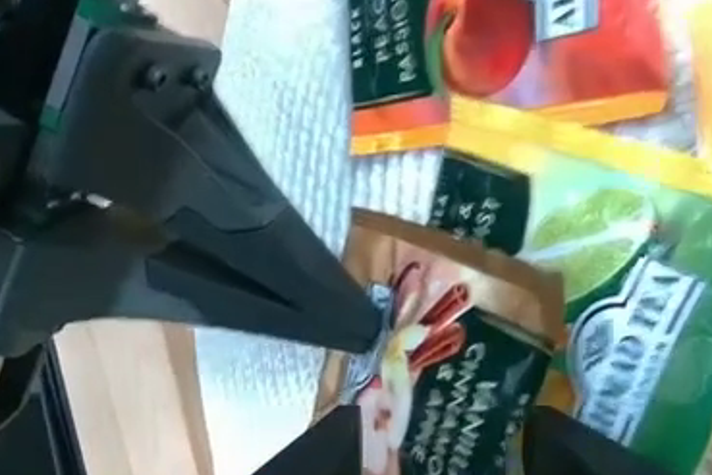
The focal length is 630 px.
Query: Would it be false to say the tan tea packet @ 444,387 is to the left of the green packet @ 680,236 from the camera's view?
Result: No.
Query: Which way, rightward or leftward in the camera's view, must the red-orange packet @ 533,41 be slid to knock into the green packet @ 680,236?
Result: Rightward.
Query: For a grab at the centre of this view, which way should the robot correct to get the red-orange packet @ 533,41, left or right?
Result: Right.
